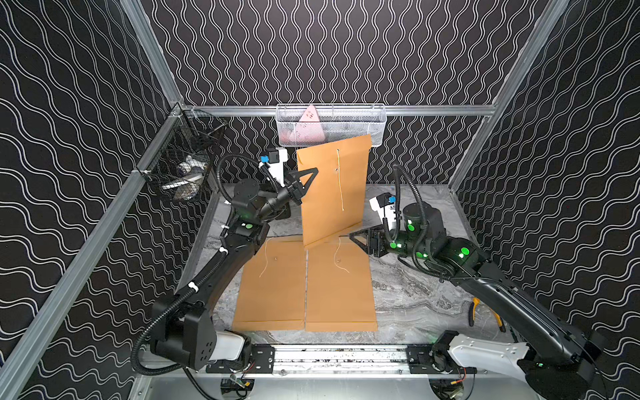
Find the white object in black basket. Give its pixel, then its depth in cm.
(191, 171), 87.1 cm
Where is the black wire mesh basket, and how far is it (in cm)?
(178, 168), 85.0 cm
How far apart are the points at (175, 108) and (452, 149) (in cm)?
113.7
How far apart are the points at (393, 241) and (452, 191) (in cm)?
87.1
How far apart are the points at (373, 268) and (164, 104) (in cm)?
96.4
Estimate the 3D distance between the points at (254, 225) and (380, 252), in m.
0.303
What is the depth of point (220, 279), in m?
0.478
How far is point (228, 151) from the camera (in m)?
1.119
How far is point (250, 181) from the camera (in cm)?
55.4
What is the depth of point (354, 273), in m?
0.935
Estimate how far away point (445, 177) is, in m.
1.237
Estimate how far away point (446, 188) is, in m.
1.229
